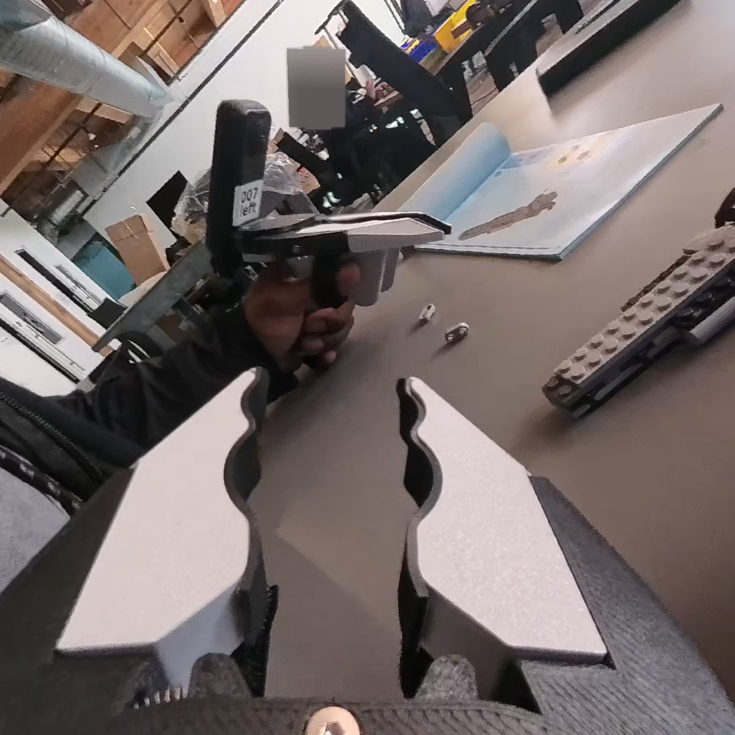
What distance is the point at (265,207) from the camera at in mm? Digits only.
Answer: 1856
I wonder if the point at (528,45) is further away from the camera than the point at (560,670).
Answer: Yep.
What's the depth to the point at (393,267) in mm? Digits only.
Answer: 384
How far away from the viewer does the point at (662,484) sit in mm? Digits only.
Answer: 155
Between the point at (211,623) and the point at (291,152), what's closest to the camera?
Answer: point at (211,623)
